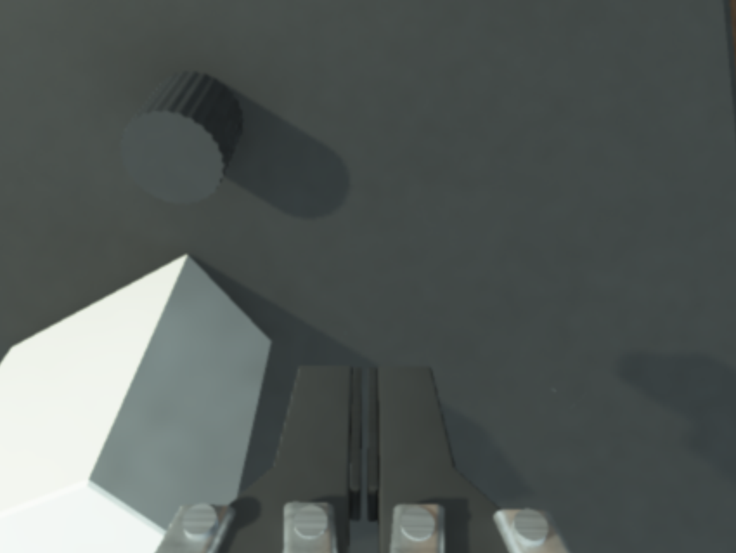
Check: the box located at (x=85, y=453) nearer than 200 millimeters to camera? Write 1 for yes and 0 for no.
=> 1
please estimate depth for the spot at (x=362, y=177)
Give it in mm. Number only.
=> 160
Along the viewing direction, how far away is the spot at (x=80, y=363)? Give it in mm. Number only.
=> 163
